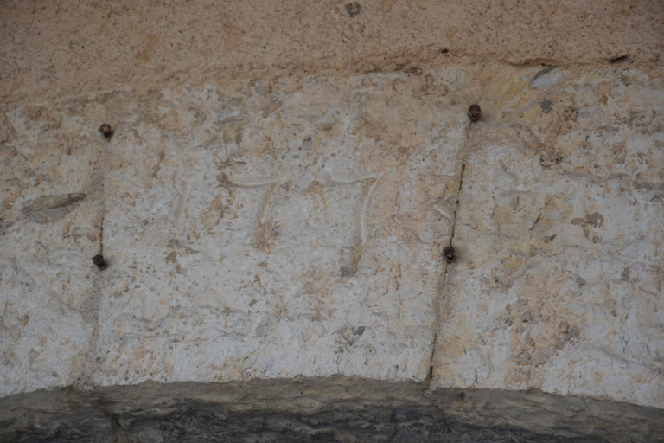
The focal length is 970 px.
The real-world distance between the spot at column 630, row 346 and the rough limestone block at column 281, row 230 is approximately 0.341 metres.
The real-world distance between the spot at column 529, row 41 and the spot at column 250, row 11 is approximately 0.282 metres.
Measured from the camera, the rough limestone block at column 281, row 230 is 0.945 metres away.
